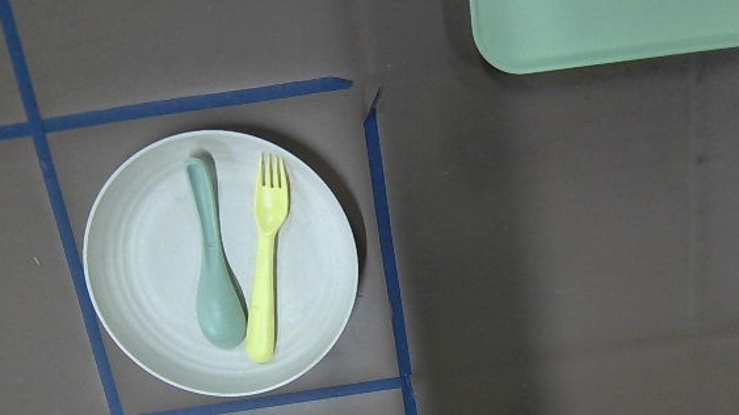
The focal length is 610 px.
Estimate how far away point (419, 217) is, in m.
0.462
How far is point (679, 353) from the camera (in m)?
0.498
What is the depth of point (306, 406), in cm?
49.7
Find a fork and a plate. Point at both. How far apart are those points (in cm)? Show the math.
Fork: pixel (271, 188), depth ≈ 44.2 cm
Plate: pixel (143, 230), depth ≈ 45.4 cm
Difference in the image plane ≈ 10.2 cm
Depth difference = 45.4 - 44.2 = 1.2 cm
Total distance = sqrt(difference in the image plane^2 + depth difference^2) = sqrt(10.2^2 + 1.2^2) = 10.3 cm
